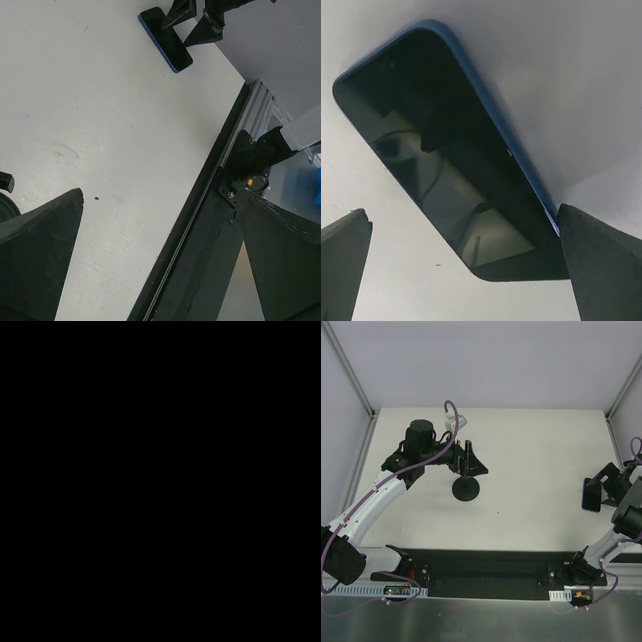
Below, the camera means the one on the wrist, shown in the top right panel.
### The gripper tips — how far from the phone at (450, 161) in inches?
1.0

